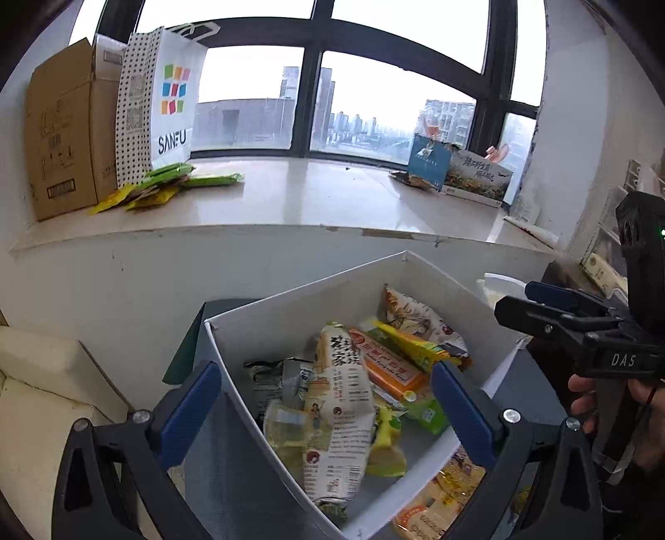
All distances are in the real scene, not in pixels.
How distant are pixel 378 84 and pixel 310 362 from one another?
2.945 feet

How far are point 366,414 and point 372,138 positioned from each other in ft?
2.927

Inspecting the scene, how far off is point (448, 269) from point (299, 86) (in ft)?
2.312

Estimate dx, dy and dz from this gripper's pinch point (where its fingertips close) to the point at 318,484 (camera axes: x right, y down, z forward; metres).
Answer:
(-0.007, 0.117, 0.023)

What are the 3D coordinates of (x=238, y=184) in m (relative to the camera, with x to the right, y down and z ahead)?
(-0.182, -0.209, 0.467)

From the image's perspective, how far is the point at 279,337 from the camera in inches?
10.53

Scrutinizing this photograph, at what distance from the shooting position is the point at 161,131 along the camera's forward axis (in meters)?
0.424

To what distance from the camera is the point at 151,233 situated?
0.294 m

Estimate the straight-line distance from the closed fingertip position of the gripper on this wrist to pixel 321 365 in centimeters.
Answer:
9.7

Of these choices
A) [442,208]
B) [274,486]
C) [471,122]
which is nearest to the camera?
[274,486]

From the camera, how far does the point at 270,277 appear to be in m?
0.384

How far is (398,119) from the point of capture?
759 millimetres

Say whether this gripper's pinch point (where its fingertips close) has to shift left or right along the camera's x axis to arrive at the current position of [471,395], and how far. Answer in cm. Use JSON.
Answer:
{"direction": "right", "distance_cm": 5.3}

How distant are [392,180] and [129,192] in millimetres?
673

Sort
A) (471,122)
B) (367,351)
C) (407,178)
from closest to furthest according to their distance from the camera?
(367,351) < (407,178) < (471,122)

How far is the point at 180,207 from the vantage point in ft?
1.165

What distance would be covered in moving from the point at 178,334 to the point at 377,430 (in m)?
0.384

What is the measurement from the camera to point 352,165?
0.762 meters

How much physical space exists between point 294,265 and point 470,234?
1.143 feet

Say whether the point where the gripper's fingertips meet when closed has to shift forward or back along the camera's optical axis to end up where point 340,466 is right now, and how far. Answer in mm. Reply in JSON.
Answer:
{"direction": "forward", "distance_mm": 30}

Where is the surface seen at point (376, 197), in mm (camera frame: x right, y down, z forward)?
(102, -191, 510)

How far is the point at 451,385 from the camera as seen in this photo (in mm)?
89

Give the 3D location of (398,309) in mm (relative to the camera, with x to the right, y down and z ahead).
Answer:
(96, 30, 341)

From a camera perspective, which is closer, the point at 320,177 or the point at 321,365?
the point at 321,365

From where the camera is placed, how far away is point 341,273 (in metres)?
0.284

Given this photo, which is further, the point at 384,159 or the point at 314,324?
the point at 384,159

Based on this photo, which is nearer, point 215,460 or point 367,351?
point 215,460
